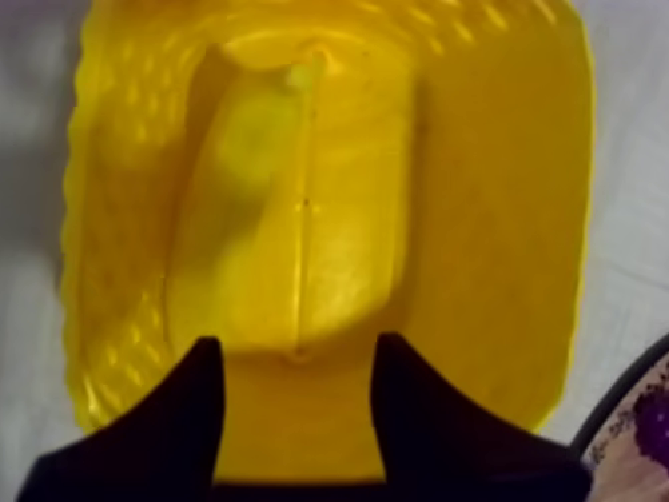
Operator: i need the depth for the surface at [135, 94]
Robot: 20cm
Operator: Who's farther from the camera here, the surface at [610, 467] or the surface at [510, 75]?
Robot: The surface at [610, 467]
Operator: So is the surface at [359, 248] further from the camera than 40cm, would you say?
Robot: No
Operator: How far back from the lens is the surface at [0, 273]?
Robot: 25cm
Operator: Let me check the distance from the surface at [135, 94] to the surface at [510, 75].
Robot: 16cm
Operator: If I'm looking through this camera, how far away is the surface at [442, 140]?
Robot: 26cm
